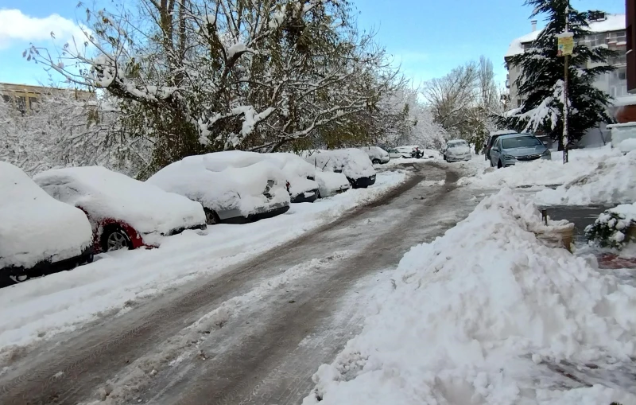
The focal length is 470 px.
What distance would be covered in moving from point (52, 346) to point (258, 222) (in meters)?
5.98

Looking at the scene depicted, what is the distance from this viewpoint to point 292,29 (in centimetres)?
1844

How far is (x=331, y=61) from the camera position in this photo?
19.5 m

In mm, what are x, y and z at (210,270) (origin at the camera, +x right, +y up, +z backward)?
(-1564, -981, -6773)

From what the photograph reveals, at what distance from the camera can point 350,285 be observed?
5637 mm

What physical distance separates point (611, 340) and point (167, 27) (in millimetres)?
16832

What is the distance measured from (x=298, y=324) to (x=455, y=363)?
1.75 meters

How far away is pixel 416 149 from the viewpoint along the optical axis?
40.5 m

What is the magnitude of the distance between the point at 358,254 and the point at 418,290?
276 cm

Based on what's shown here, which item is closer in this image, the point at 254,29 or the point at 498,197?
the point at 498,197

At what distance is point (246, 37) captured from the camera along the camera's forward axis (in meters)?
17.8

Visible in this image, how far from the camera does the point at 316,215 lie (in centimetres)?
1130

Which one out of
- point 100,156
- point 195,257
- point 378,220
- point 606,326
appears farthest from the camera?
point 100,156

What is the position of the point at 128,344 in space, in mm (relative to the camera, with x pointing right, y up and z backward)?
(-1747, -1304, -4301)

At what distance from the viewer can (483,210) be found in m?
6.63

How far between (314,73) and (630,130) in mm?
12166

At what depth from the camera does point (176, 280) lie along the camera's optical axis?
632 cm

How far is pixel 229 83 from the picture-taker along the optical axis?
17219mm

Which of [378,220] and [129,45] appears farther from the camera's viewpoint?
[129,45]

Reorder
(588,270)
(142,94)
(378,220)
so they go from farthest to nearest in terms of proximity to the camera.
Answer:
(142,94) → (378,220) → (588,270)

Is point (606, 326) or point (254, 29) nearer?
point (606, 326)

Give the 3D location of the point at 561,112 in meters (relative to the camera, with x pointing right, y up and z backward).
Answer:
(12.35, 4.55, -23.66)

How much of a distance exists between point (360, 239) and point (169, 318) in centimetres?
417
